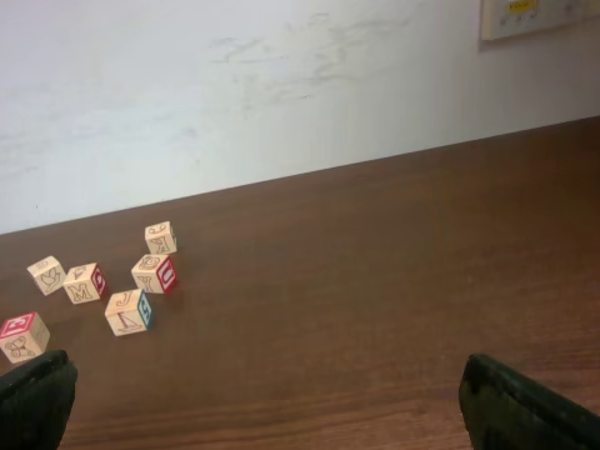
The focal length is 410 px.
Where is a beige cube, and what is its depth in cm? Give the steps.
Pixel: (48, 274)
Edges: (40, 261), (58, 289)
Apparent size = sqrt((58 - 40)^2 + (289 - 261)^2) = 33 px
Real size: about 3.9 cm
Depth = focal length * real size / apparent size = 410 * 3.9 / 33 = 48.5 cm
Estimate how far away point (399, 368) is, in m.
0.291
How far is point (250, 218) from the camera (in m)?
0.532
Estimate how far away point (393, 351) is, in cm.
30.4
